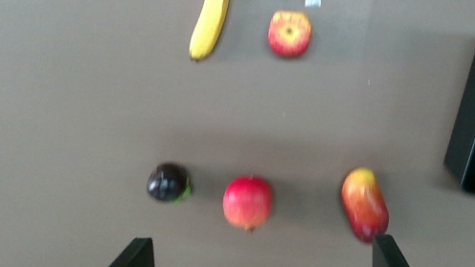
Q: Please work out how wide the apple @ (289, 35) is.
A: 6.1 cm
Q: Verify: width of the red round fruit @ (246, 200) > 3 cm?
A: Yes
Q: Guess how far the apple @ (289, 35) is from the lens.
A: 52.6 cm
